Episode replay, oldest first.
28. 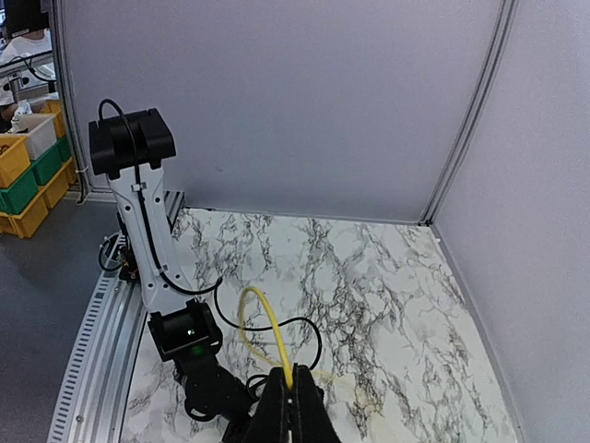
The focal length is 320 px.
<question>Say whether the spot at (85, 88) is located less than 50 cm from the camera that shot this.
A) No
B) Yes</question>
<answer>A</answer>
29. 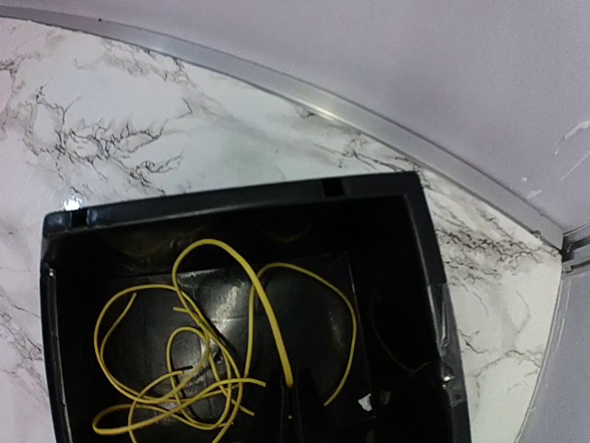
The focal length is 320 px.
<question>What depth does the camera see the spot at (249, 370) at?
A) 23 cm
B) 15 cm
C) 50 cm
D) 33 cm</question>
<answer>B</answer>
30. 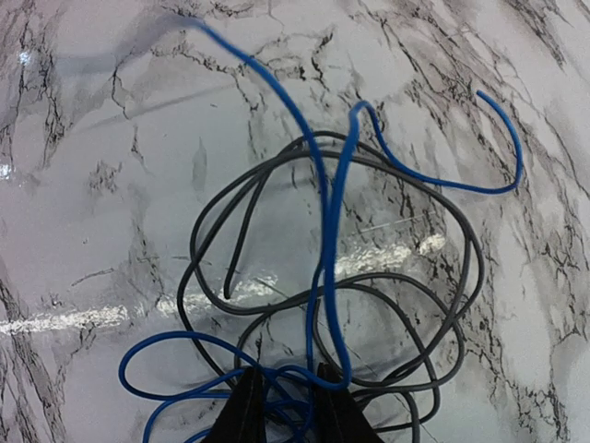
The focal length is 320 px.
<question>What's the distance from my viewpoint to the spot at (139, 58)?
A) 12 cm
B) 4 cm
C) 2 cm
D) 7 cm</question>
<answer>A</answer>
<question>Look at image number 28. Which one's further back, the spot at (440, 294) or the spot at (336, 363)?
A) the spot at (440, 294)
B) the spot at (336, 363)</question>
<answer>A</answer>
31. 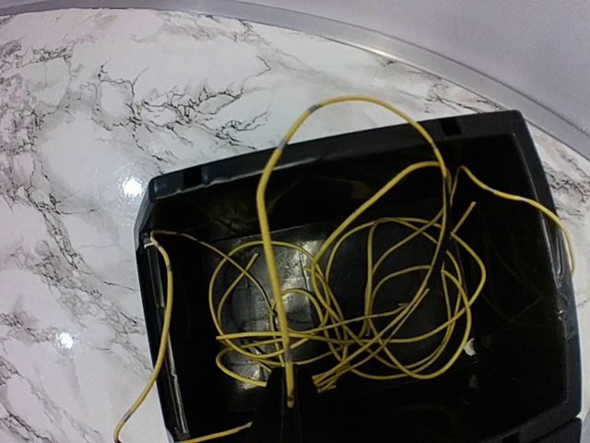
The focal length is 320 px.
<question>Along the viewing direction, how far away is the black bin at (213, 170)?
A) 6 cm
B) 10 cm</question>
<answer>B</answer>
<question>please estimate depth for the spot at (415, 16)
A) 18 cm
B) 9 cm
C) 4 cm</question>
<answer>A</answer>
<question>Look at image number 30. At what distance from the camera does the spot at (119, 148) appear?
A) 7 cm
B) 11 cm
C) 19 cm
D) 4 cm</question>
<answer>B</answer>
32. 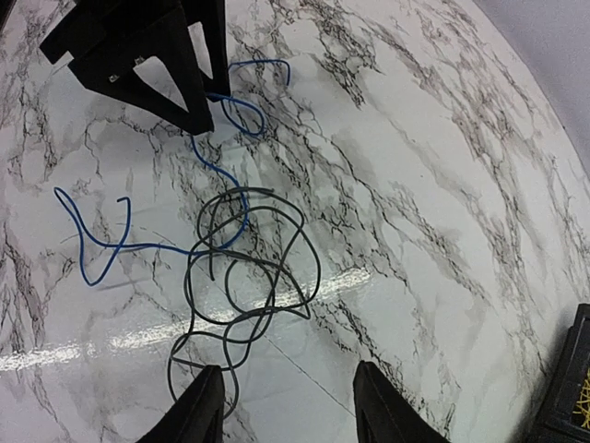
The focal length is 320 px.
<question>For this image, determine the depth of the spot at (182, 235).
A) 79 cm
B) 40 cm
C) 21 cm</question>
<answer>C</answer>
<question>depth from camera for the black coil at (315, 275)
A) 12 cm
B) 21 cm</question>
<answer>B</answer>
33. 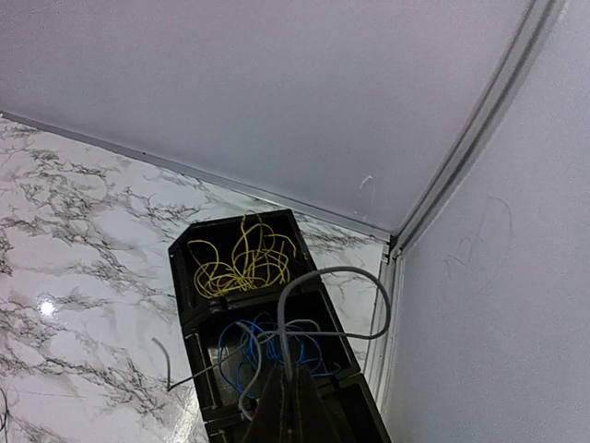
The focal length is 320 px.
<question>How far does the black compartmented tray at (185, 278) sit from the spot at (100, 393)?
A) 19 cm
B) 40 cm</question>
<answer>A</answer>
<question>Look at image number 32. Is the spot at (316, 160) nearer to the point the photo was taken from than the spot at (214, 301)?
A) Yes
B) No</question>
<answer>B</answer>
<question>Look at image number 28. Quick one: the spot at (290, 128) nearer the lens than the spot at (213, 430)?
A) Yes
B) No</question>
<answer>B</answer>
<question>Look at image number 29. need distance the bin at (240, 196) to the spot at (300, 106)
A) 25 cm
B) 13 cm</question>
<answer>B</answer>
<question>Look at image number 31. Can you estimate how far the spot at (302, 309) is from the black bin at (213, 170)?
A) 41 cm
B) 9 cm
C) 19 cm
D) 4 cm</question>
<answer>B</answer>
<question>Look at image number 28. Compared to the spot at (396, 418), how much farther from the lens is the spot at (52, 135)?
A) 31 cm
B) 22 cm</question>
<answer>B</answer>
